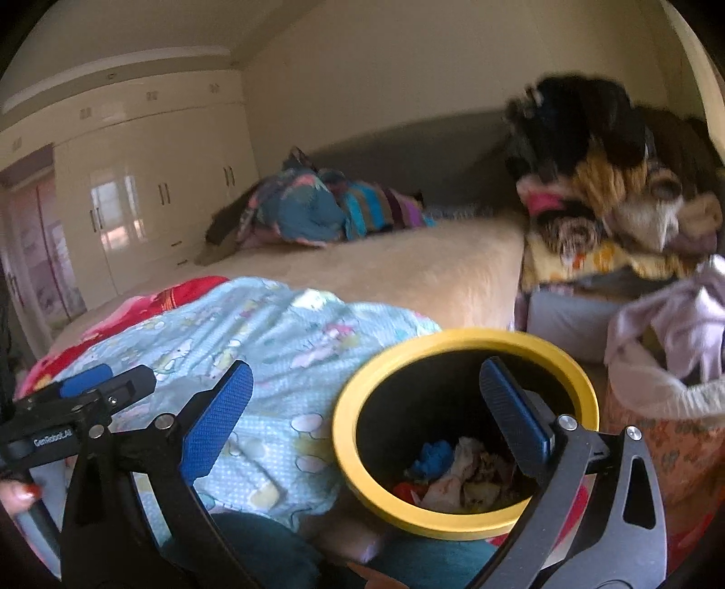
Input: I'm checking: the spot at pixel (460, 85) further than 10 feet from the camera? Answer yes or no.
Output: no
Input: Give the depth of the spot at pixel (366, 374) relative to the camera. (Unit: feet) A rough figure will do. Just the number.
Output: 1
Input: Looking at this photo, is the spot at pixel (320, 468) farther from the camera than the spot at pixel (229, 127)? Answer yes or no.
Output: no
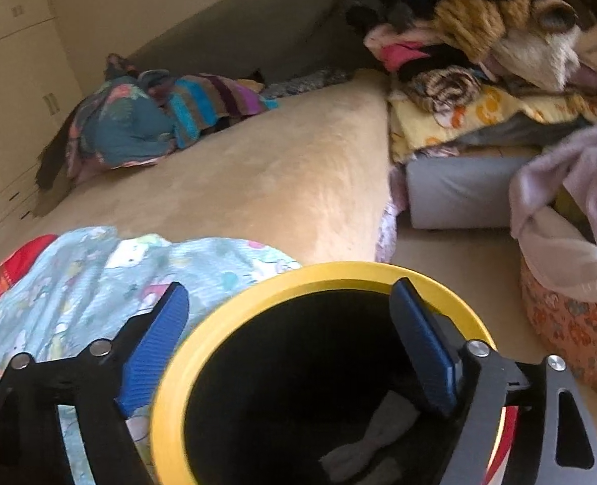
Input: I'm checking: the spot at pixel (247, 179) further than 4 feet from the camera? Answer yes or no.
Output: no
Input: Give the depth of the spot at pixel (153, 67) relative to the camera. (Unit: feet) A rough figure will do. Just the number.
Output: 5
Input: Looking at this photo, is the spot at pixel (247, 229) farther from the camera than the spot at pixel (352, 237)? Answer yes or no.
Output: no
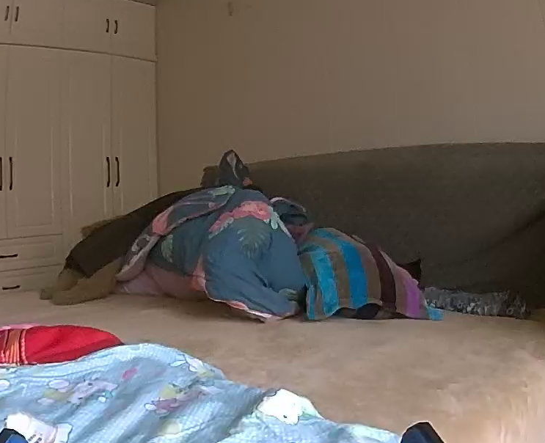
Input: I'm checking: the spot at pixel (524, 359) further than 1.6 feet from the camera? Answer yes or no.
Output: yes
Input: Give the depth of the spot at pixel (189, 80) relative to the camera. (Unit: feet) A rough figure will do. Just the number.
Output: 10
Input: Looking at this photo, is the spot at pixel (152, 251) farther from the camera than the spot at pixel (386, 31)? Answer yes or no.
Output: no
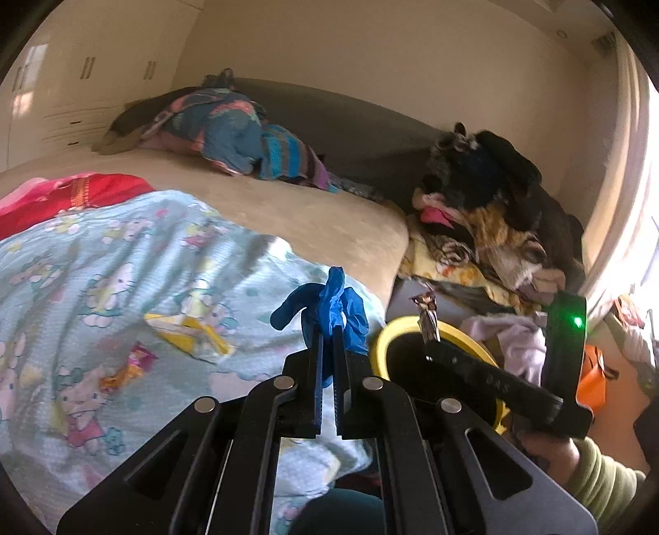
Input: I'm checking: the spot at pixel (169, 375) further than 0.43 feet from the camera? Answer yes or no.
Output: yes
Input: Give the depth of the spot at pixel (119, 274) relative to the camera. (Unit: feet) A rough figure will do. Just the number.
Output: 1
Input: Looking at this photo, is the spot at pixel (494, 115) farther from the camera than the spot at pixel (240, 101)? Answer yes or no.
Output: yes
